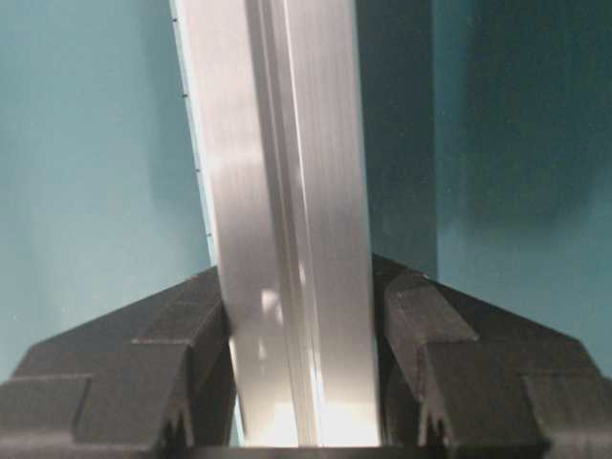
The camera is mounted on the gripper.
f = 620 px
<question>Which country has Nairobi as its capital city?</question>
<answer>Nairobi is the capital of Kenya.</answer>
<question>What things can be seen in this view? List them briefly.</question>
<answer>Dark gripper jaws, a long silvery metal object, a blue-green surface</answer>
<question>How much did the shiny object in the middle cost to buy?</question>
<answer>I can't tell its price from a photo.</answer>
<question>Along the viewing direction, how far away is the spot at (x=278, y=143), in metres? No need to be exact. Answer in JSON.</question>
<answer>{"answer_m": 0.11}</answer>
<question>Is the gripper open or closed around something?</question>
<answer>The gripper's dark jaws are closed on a long silvery metal object.</answer>
